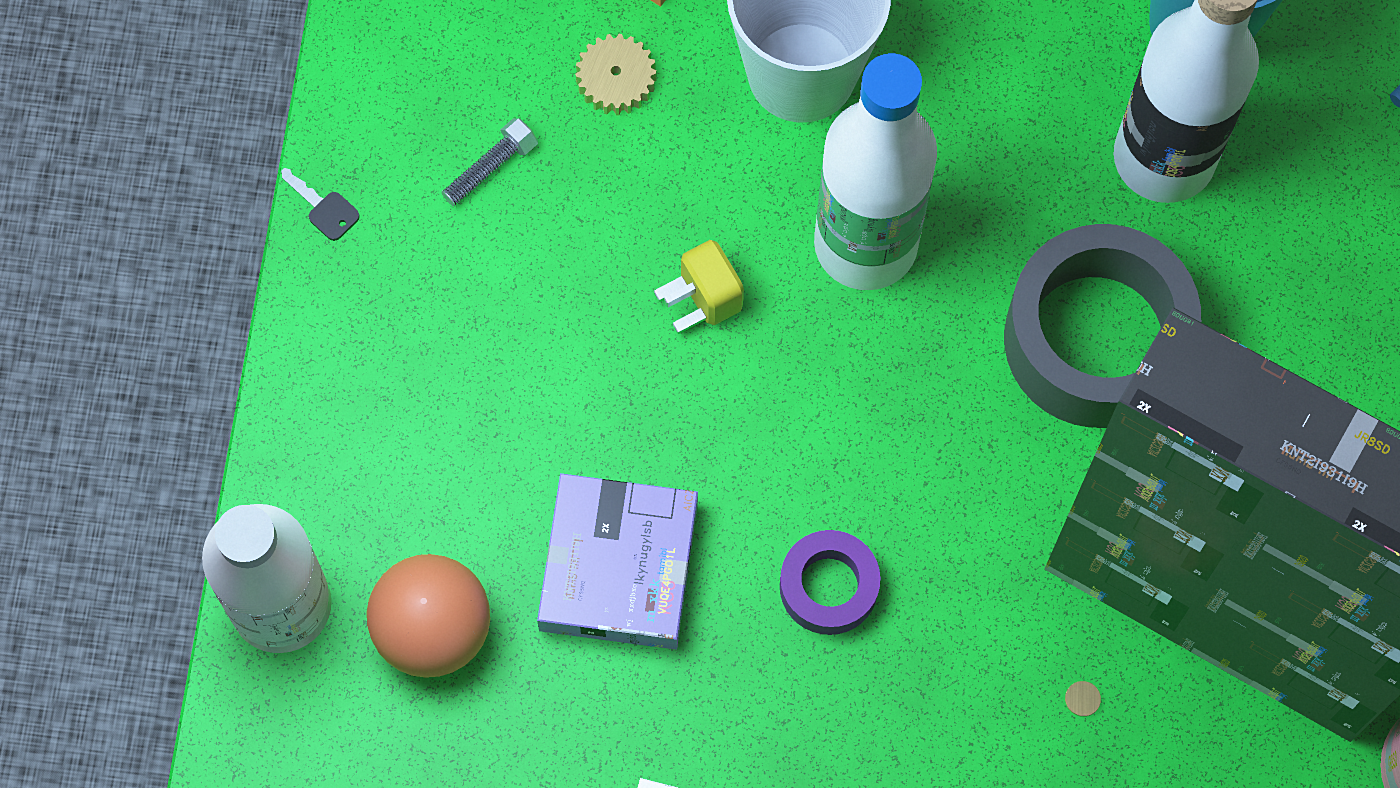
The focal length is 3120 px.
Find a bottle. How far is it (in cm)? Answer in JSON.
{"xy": [876, 179], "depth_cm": 163.7}
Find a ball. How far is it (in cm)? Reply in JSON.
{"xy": [428, 615], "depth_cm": 165.7}
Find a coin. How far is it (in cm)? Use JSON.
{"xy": [1082, 698], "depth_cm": 171.0}
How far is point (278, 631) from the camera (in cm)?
167.0
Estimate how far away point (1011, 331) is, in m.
1.739
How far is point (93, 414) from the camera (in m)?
2.664
